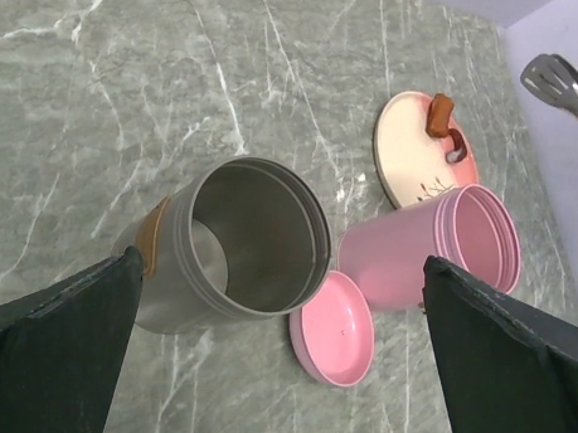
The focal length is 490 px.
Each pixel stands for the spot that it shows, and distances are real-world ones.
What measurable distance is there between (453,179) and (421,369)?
276 mm

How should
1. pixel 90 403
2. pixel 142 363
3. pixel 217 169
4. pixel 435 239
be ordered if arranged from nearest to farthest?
1. pixel 90 403
2. pixel 217 169
3. pixel 142 363
4. pixel 435 239

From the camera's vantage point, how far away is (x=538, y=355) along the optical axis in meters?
0.08

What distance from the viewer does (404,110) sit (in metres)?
0.67

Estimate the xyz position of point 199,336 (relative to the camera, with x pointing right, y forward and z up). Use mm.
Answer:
(-77, 432, -104)

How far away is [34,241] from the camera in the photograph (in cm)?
37.5

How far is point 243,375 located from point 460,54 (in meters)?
0.65

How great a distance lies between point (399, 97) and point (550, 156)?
420 mm

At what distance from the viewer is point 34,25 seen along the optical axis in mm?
414

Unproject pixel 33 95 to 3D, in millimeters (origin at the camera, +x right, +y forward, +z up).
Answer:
(-207, 400, 99)

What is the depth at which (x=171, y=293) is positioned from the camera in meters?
0.32

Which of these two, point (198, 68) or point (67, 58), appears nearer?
point (67, 58)

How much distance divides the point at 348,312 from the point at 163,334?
205 millimetres

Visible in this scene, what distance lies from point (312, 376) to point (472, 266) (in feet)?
0.66

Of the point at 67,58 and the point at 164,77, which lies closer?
the point at 67,58

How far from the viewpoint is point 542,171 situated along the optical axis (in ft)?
2.92

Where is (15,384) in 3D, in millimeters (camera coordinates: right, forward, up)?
(-48, 87, -29)

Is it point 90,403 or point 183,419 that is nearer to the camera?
point 90,403

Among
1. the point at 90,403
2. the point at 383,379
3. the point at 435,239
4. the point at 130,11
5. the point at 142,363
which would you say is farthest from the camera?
the point at 383,379

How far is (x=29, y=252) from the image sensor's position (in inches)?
14.63

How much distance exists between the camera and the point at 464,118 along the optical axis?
77.5 cm

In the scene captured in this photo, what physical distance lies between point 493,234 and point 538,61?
0.22m

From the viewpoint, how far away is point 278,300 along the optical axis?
1.114ft
